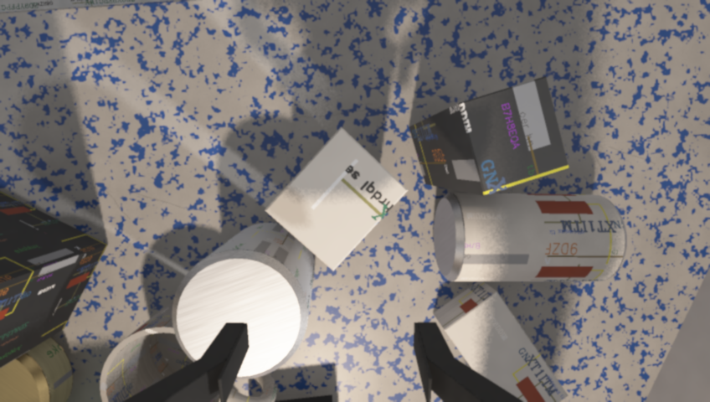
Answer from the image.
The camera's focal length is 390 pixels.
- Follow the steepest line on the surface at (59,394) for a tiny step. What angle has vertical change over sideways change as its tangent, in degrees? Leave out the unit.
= 90
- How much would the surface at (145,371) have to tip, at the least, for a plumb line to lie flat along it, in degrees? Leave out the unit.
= 2
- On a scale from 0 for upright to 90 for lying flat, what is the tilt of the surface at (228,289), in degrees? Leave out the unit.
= 90
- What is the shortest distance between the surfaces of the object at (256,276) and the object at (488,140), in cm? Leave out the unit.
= 10.8
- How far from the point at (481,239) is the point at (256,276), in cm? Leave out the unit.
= 14.8
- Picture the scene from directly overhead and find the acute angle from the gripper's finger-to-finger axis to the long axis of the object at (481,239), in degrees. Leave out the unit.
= 1
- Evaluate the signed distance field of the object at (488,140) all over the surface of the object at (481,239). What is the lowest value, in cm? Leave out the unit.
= 0.8
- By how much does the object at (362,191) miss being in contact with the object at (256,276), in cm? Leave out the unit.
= 1.9
